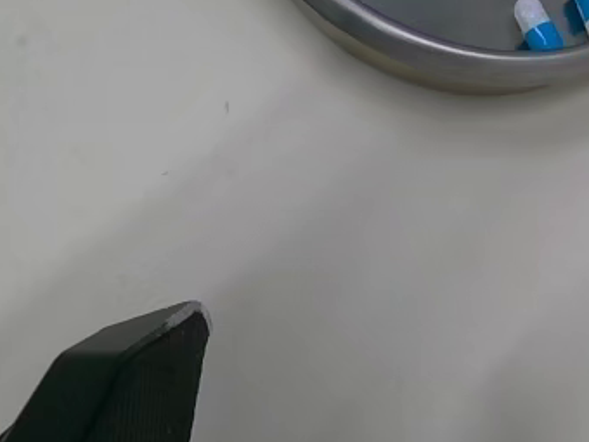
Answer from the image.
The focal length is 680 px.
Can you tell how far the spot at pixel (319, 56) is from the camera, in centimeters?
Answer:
17.1
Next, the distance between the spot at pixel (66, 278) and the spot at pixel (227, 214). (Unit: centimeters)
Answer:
3.7
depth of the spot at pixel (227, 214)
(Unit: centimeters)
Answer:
15.9
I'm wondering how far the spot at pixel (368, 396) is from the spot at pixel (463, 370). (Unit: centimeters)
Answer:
2.2
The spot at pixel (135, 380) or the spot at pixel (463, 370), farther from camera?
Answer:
spot at pixel (463, 370)
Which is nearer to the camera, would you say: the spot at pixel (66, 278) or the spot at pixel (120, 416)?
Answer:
spot at pixel (120, 416)
